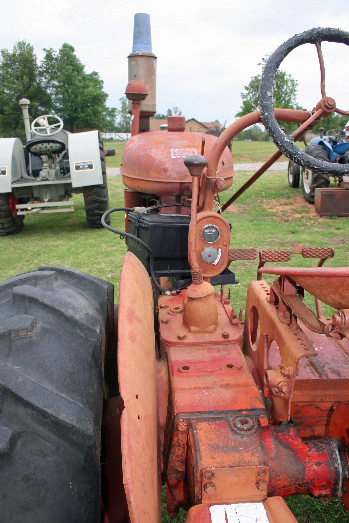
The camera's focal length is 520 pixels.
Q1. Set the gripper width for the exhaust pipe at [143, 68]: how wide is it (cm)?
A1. Looks like 11.3cm.

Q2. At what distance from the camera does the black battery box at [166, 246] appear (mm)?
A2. I'd say 1505mm.

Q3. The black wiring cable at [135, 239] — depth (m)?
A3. I'd estimate 1.461m.

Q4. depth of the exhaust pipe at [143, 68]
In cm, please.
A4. About 212.8cm.

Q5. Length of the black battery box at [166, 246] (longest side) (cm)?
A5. 36.7cm or so.

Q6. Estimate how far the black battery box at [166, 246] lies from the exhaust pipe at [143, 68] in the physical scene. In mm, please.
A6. Somewhere around 984mm.

